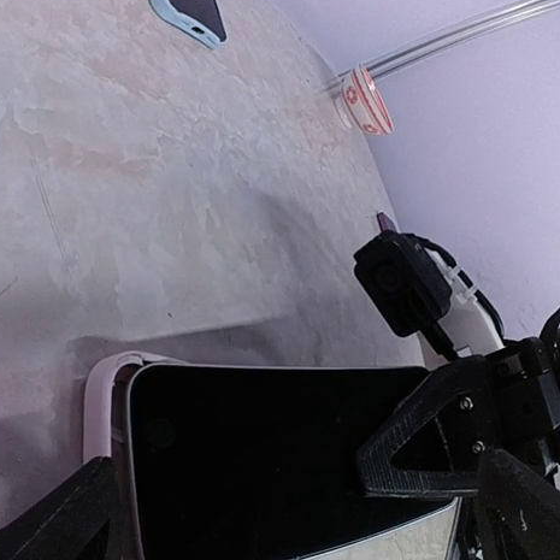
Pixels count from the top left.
Input: What is the distance that the fingertips are from the phone at pixel column 186, row 5? Use a full sentence.
Output: The distance from the fingertips to the phone at pixel column 186, row 5 is 27.3 cm.
